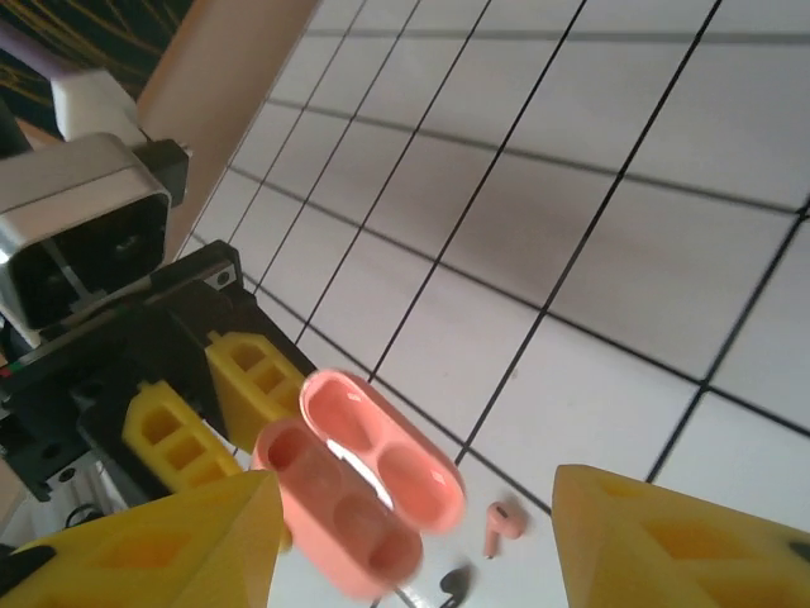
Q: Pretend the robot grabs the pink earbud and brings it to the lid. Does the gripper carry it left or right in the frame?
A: Left.
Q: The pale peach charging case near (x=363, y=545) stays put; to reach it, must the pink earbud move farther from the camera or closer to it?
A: Closer.
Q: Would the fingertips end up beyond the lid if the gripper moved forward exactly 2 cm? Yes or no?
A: No.
